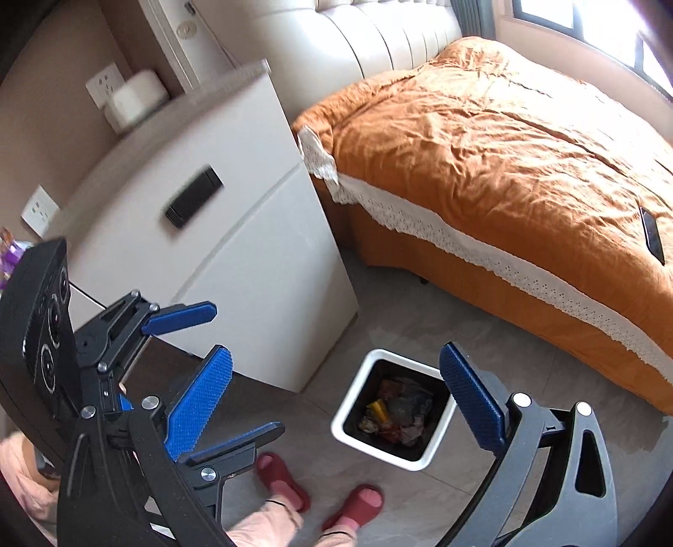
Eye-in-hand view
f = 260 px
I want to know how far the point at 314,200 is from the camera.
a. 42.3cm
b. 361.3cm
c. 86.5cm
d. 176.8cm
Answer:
a
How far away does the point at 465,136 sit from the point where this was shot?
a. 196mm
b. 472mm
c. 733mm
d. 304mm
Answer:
b
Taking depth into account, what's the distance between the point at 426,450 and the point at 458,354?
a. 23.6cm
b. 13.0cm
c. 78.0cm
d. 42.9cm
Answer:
d
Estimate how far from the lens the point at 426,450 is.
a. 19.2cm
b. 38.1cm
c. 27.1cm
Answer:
b
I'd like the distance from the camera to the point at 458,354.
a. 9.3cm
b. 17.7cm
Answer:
a
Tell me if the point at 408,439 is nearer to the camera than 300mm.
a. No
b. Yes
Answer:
a
